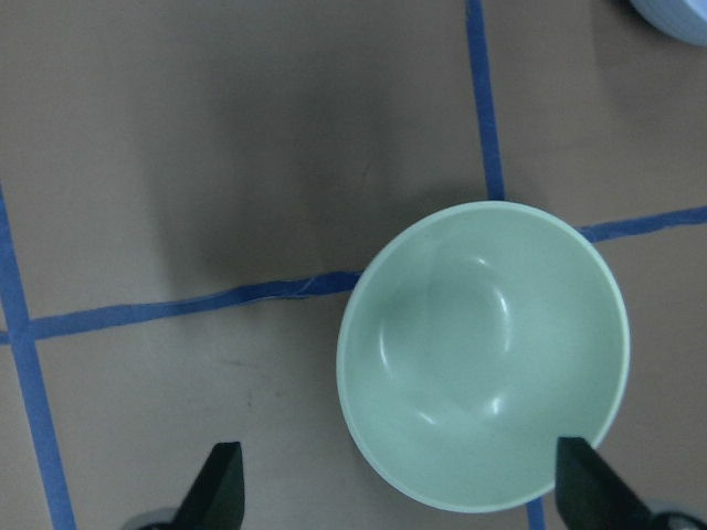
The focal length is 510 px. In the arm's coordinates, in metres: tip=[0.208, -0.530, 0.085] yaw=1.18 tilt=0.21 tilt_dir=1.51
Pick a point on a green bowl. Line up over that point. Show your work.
Green bowl: pixel (482, 352)
Spot straight below the gripper: (347, 379)
Gap right in the picture ~ 0.067 m
Gap up in the picture ~ 0.010 m
Picture right, in the arm's axes = (cos(yaw), sin(yaw)) = (cos(1.18), sin(1.18)) = (0.381, 0.925)
Picture up, in the arm's axes = (-sin(yaw), cos(yaw)) = (-0.925, 0.381)
Move = gap right * picture right + gap up * picture up = 0.067 * (0.381, 0.925) + 0.010 * (-0.925, 0.381) = (0.016, 0.066) m
New position = tip + move = (0.208, -0.530) + (0.016, 0.066) = (0.224, -0.464) m
Distance to move = sqrt(0.016**2 + 0.066**2) = 0.068 m
Lined up before the move (within 0.02 m)? 0.068 >= 0.02, so no
